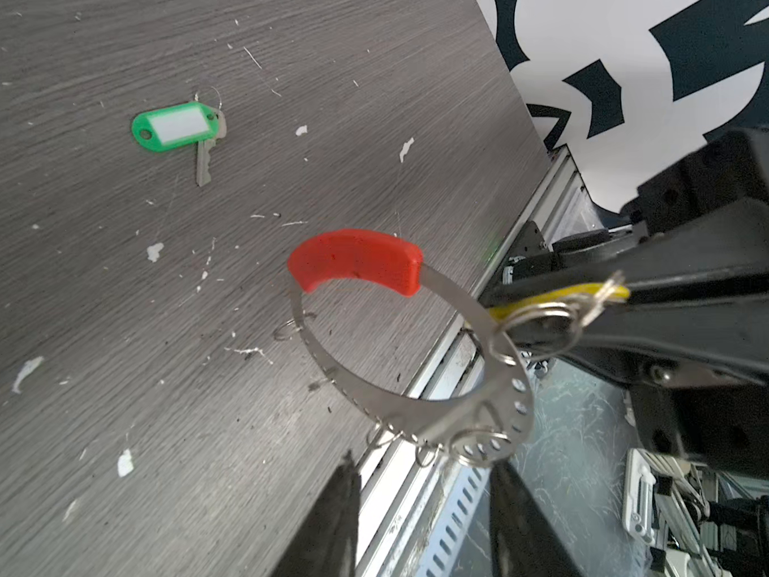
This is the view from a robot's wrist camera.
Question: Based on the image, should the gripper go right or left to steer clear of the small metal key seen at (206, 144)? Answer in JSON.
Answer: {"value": "right"}

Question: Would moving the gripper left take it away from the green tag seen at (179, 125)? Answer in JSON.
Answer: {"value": false}

